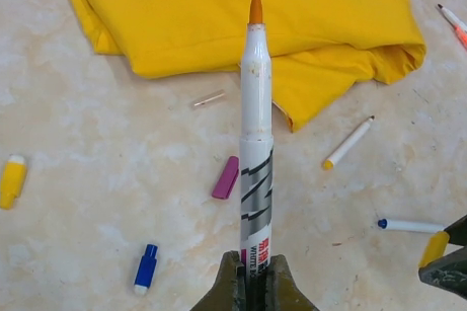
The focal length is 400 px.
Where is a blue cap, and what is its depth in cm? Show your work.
Location: (147, 263)
Opposite edges: (141, 286), (153, 245)
Apparent size = sqrt((153 - 141)**2 + (286 - 245)**2) = 43 px
Actual size ~ 3.2 cm
Distance from the camera = focal length * actual size / apparent size = 400 * 3.2 / 43 = 29.8 cm
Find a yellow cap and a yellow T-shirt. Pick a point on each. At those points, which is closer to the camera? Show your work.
Yellow cap: pixel (14, 173), depth ~ 29.4 cm
Yellow T-shirt: pixel (340, 26), depth ~ 36.3 cm
Compare the depths: 29.4 < 36.3
Closer: yellow cap
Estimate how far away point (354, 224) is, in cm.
37.8
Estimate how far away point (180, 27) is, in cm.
34.0
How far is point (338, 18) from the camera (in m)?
0.36
